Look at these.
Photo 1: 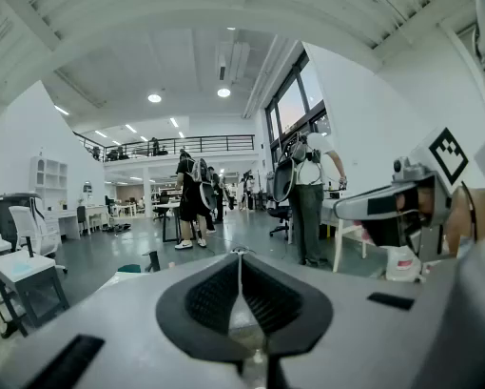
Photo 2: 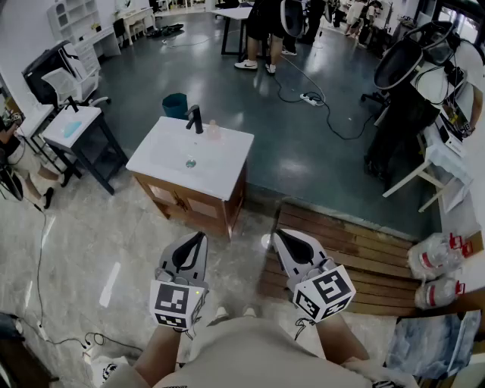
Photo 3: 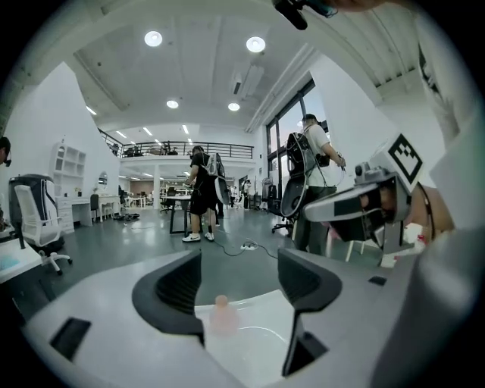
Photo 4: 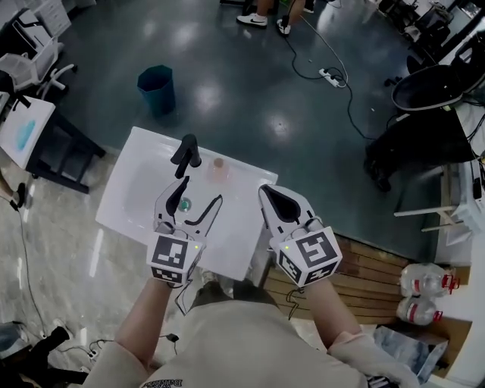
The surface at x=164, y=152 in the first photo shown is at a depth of 629 cm.
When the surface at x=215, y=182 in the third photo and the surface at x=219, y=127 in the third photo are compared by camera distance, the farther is the surface at x=219, y=127 in the third photo.
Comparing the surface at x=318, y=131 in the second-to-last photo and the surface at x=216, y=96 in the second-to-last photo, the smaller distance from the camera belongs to the surface at x=318, y=131 in the second-to-last photo.
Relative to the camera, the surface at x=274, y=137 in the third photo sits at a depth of 532 cm.
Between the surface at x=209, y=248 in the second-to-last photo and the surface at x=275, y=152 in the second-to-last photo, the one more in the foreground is the surface at x=209, y=248 in the second-to-last photo.
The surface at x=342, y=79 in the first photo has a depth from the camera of 185 cm.
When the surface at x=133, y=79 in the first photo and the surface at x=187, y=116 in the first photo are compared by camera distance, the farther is the surface at x=187, y=116 in the first photo.
